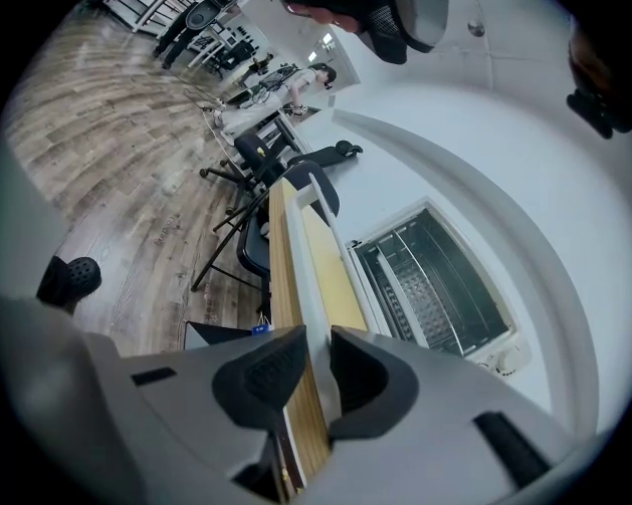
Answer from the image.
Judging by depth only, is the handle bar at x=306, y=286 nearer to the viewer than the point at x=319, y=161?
Yes.
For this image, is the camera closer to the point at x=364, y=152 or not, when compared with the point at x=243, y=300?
No.
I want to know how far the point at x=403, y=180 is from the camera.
87.1 cm.
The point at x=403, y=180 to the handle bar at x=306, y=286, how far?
107.5 cm.
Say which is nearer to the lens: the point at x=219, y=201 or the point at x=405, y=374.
The point at x=405, y=374.
